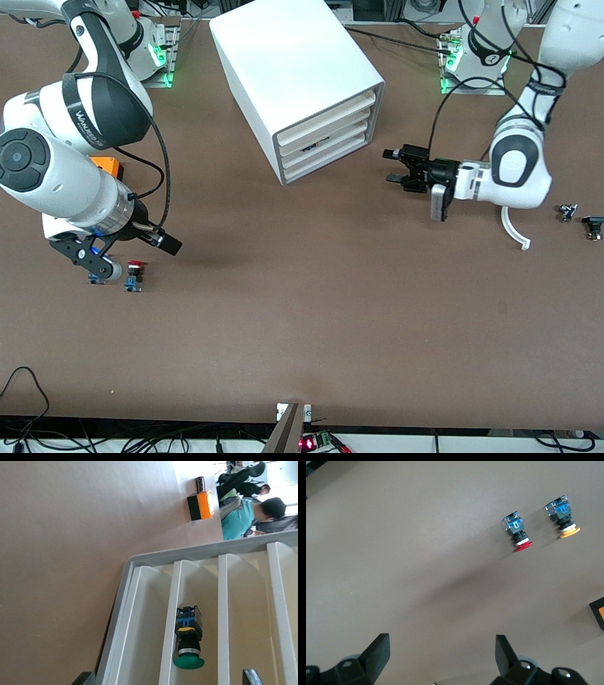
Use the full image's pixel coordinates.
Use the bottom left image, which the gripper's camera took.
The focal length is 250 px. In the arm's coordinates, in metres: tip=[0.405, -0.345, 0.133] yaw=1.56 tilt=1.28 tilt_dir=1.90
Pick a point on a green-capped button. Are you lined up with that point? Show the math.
Green-capped button: pixel (188, 640)
Going straight down, the gripper lands at: (14, 672)
Offset right in the image ≈ 0.150 m
Offset up in the image ≈ 0.024 m
Image right, in the arm's axes = (cos(yaw), sin(yaw)) = (cos(1.56), sin(1.56)) = (0.011, 1.000)
Image up, in the arm's axes = (-sin(yaw), cos(yaw)) = (-1.000, 0.011)
Move = offset right × image right + offset up × image up = 0.150 × (0.011, 1.000) + 0.024 × (-1.000, 0.011) = (-0.022, 0.150) m
New position = tip + move = (0.405, -0.345) + (-0.022, 0.150) = (0.383, -0.195) m
Distance to move = √((-0.022)² + 0.150²) = 0.152 m
Lined up (within 0.02 m)? 0.152 ≥ 0.02, so no
